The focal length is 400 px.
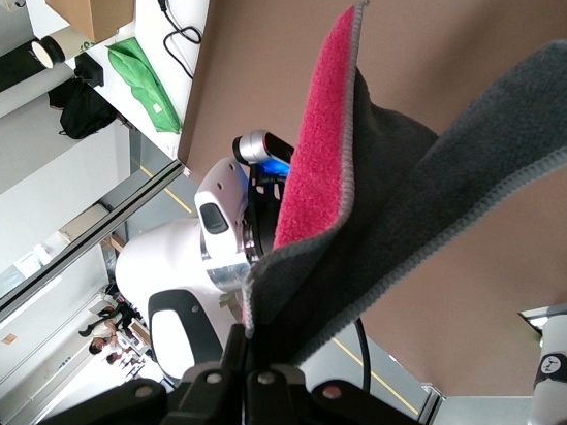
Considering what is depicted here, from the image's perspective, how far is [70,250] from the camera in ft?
3.653

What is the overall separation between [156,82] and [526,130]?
43.85 inches

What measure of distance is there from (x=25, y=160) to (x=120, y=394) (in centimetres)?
266.3

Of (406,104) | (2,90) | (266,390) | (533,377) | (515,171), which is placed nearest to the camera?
(266,390)

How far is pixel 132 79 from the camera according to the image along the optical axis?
3.786 ft

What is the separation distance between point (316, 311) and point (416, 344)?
3.860 ft

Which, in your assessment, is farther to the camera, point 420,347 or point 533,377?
point 420,347

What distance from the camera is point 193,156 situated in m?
1.276

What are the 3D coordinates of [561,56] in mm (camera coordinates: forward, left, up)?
(170, -120, 67)

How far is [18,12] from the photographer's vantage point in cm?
223.0

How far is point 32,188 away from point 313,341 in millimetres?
2707

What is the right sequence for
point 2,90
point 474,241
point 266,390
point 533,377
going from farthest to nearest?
point 2,90 → point 533,377 → point 474,241 → point 266,390

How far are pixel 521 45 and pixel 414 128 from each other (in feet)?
1.402

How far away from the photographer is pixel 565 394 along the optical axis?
2.184 feet

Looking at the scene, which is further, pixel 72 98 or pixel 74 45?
pixel 72 98

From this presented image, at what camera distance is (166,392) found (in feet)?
0.381

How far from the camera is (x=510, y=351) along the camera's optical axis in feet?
3.197

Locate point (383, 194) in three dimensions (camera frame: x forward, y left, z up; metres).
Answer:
(0.189, -0.047, 0.009)

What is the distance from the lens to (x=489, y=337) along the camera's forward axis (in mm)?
987

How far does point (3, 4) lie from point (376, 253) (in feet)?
9.078

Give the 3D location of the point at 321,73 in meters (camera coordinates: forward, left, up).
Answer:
(0.205, -0.020, 0.072)

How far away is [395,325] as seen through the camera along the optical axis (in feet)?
4.015

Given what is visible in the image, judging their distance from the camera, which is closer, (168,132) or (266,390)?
(266,390)
